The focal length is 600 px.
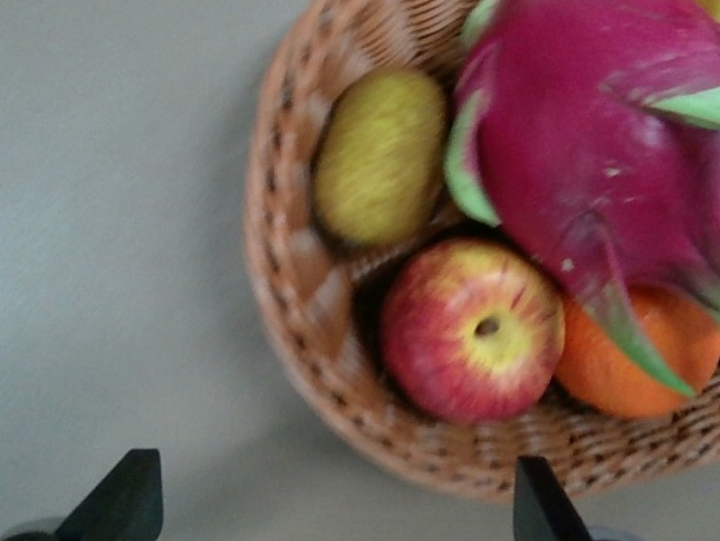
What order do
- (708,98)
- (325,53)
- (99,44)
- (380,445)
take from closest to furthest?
(708,98)
(325,53)
(380,445)
(99,44)

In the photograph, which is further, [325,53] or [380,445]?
[380,445]

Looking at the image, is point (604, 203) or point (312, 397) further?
point (312, 397)

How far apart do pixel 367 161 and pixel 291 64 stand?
0.043m

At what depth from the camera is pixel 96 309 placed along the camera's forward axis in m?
0.272

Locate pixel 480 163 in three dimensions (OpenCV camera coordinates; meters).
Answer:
(0.044, -0.039, 0.216)

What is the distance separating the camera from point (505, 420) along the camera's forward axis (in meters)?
0.262

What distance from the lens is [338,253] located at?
0.828ft

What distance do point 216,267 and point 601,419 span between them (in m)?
0.187

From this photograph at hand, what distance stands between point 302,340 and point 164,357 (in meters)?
0.089

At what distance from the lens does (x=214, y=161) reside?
27.0 centimetres

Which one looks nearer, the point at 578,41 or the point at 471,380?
the point at 578,41

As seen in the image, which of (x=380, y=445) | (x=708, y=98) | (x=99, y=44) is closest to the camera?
(x=708, y=98)

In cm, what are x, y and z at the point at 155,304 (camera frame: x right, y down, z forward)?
(-9.3, 1.5, 27.5)

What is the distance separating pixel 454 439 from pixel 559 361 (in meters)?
0.055

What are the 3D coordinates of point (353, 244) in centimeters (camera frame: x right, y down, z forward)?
(-0.2, -1.0, 23.4)

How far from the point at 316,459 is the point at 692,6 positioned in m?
0.246

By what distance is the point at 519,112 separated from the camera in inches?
7.81

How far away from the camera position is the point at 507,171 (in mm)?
206

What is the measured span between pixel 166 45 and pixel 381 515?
245 millimetres

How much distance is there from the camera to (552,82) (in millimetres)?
191

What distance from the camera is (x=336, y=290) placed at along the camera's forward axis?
0.249 m

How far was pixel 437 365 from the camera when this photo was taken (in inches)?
8.73
